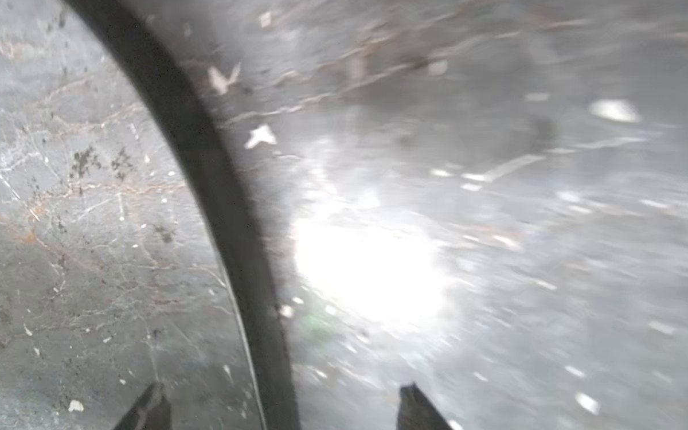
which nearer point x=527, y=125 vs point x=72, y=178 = point x=527, y=125
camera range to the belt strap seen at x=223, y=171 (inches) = 6
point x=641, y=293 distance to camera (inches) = 6
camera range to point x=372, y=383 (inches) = 7
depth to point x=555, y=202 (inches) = 5
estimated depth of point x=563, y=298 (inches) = 6
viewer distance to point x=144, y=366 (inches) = 8
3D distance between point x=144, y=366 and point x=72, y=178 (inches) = 4
